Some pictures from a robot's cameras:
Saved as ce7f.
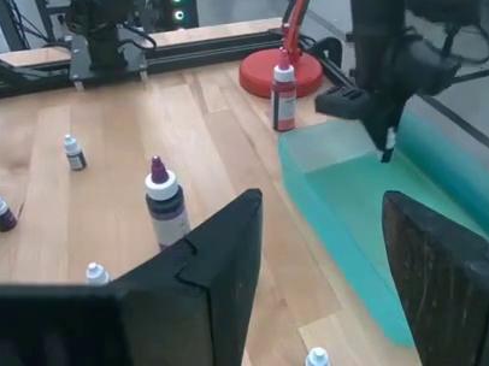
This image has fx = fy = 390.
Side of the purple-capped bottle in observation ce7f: left.
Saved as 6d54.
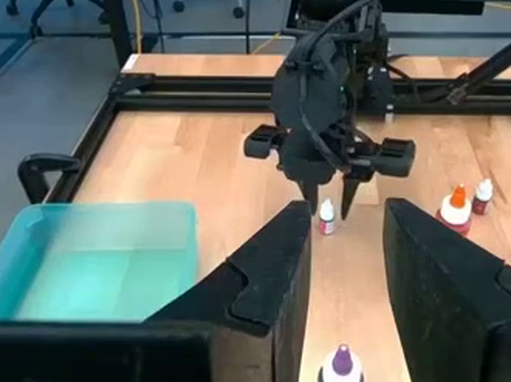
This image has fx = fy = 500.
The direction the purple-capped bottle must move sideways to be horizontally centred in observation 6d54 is left.
